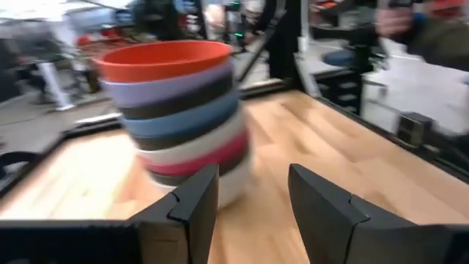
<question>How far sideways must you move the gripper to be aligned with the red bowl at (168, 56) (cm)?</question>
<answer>Left by 10.6cm</answer>
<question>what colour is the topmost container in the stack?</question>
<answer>orange-red</answer>
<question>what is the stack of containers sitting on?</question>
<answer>It's on a light wood tabletop with a dark edge.</answer>
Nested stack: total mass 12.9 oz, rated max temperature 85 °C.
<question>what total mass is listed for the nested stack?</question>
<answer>12.9 oz</answer>
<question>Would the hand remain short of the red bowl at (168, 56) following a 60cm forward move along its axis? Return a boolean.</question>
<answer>False</answer>
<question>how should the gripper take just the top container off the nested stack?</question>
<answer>pinch its rim, lift straight up</answer>
